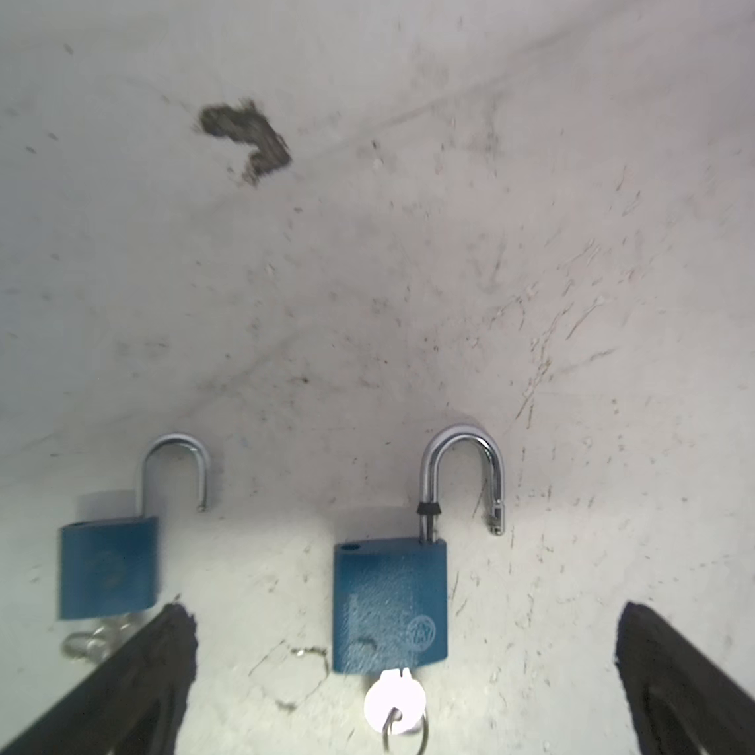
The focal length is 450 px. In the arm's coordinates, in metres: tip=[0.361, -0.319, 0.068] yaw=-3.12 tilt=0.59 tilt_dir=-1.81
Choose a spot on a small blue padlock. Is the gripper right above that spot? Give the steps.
Small blue padlock: pixel (390, 574)
Spot straight below the gripper: (382, 569)
Error right in the picture ≈ 0.002 m
Error up in the picture ≈ -0.002 m
Picture right, in the arm's axes = (cos(yaw), sin(yaw)) = (cos(-3.12), sin(-3.12)) = (-1.000, -0.022)
Picture up, in the arm's axes = (-sin(yaw), cos(yaw)) = (0.022, -1.000)
Move = error right × picture right + error up × picture up = 0.002 × (-1.000, -0.022) + (-0.002) × (0.022, -1.000) = (-0.002, 0.002) m
New position = tip + move = (0.361, -0.319) + (-0.002, 0.002) = (0.359, -0.317) m
Length of the move = √((-0.002)² + 0.002²) = 0.003 m
Lined up (within 0.02 m)? 0.003 < 0.02, so yes
